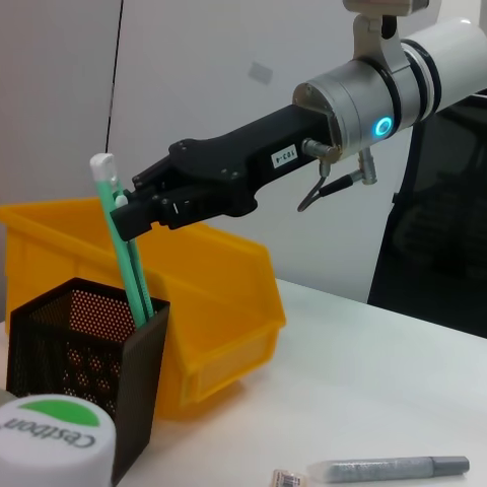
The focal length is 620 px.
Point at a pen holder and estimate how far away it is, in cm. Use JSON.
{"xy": [77, 345], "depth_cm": 35.2}
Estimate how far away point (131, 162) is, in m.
0.857
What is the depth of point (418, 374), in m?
0.626
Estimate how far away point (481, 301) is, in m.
1.871
